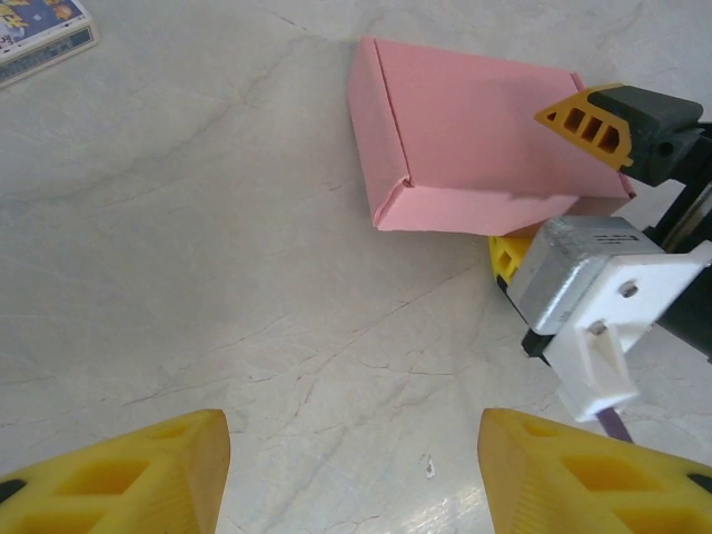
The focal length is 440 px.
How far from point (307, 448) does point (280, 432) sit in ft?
0.053

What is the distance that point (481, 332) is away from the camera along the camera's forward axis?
0.269 m

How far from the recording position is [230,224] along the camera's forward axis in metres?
0.235

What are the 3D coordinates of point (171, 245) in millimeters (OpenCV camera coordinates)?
(-91, -12, 223)

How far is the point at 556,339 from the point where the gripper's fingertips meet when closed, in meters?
0.109

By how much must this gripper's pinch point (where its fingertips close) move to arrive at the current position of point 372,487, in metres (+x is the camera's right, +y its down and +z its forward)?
(0.011, 0.079, 0.134)

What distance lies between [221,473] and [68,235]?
0.564 ft

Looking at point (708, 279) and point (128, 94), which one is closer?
point (708, 279)

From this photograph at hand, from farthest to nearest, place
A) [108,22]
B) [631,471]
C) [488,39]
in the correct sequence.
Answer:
[488,39] > [108,22] > [631,471]

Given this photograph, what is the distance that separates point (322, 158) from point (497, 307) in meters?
0.144

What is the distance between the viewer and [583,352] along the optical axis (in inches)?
6.23

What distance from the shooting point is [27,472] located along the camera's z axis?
0.066 metres

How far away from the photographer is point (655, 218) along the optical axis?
0.342 m

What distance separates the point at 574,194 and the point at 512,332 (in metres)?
0.092

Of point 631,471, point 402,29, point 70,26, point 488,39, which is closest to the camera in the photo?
point 631,471

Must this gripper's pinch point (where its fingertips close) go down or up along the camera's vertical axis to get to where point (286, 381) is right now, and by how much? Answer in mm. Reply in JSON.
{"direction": "down", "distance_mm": 23}

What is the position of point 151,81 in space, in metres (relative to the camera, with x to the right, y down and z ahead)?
(-0.109, -0.103, 0.239)

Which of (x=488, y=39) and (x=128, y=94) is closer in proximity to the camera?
(x=128, y=94)

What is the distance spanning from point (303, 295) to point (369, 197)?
0.216 feet

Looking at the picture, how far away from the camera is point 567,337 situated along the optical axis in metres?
0.162

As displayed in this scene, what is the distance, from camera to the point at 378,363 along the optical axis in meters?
0.243

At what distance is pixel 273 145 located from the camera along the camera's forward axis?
25.3 cm

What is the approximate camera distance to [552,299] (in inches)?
6.25

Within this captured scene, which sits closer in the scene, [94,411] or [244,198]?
[94,411]

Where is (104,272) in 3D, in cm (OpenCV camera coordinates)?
(-11.9, 0.2, 21.0)

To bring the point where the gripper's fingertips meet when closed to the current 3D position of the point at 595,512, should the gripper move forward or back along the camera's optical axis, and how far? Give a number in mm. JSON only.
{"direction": "back", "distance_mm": 38}

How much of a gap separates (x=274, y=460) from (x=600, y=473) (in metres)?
0.175
